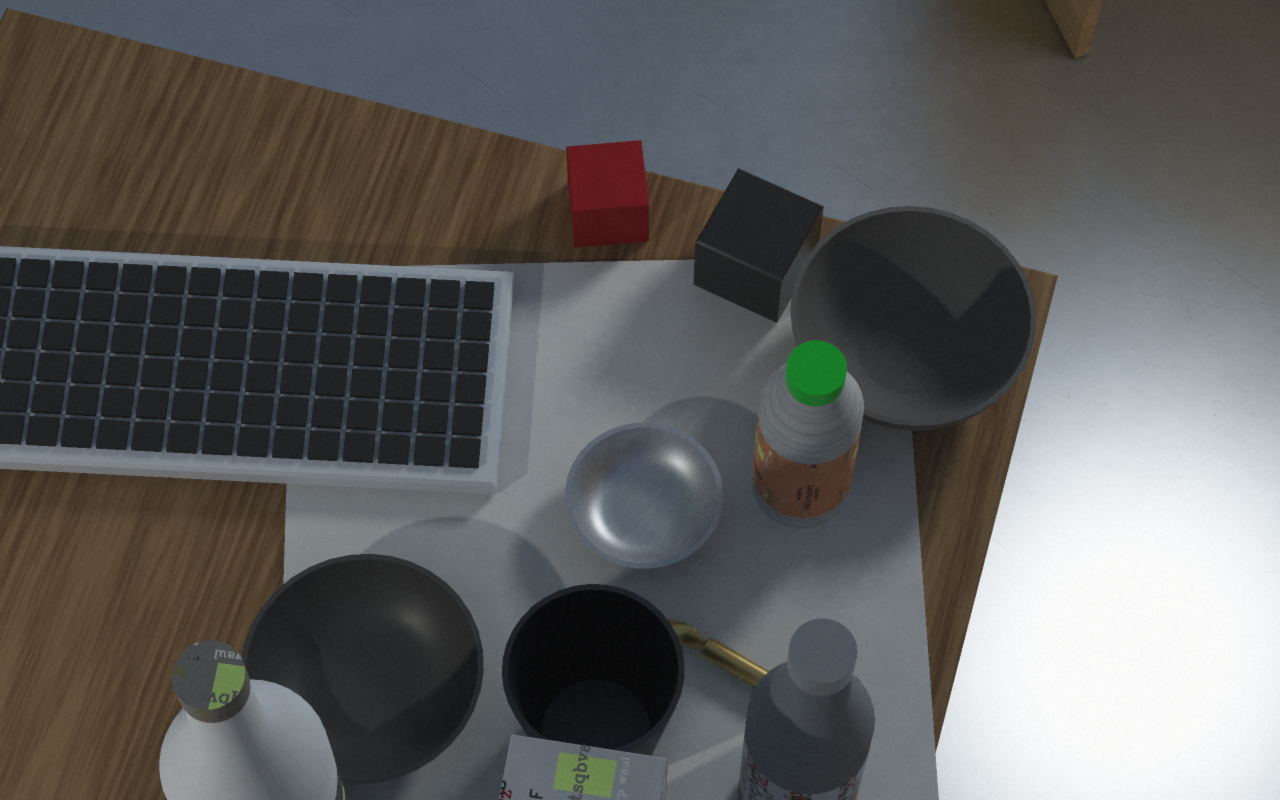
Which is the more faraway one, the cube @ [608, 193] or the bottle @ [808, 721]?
The cube
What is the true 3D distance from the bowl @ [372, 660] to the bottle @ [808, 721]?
0.29 m
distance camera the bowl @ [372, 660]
1.44 m
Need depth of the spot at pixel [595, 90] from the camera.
2.70 m
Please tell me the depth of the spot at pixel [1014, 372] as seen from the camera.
1.47 m
